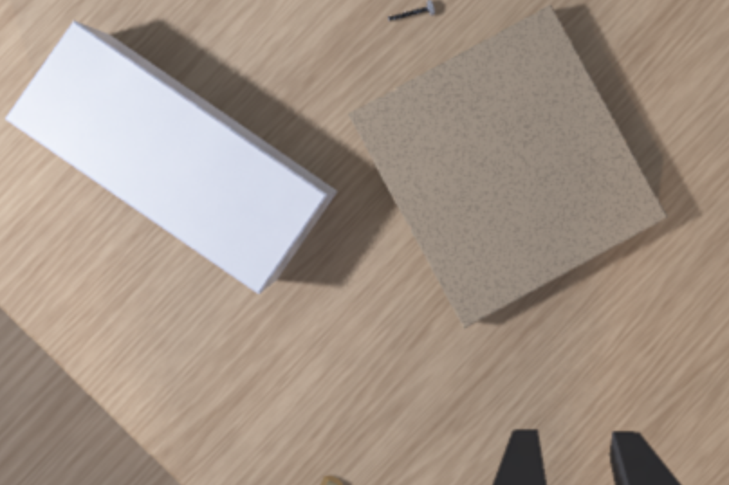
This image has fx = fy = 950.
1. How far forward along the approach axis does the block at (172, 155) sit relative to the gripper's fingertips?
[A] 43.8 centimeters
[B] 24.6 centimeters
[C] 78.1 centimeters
B
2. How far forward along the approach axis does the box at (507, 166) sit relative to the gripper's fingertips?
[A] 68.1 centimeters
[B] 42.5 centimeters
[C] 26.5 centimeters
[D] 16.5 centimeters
C
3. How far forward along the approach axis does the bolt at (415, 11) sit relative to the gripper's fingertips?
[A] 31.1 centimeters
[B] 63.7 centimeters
A
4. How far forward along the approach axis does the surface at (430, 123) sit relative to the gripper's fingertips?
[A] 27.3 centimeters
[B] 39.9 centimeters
A
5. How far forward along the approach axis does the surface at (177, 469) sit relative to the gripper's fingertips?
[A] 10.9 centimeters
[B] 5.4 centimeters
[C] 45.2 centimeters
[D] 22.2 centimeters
D
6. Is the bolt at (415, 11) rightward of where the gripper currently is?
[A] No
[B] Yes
A
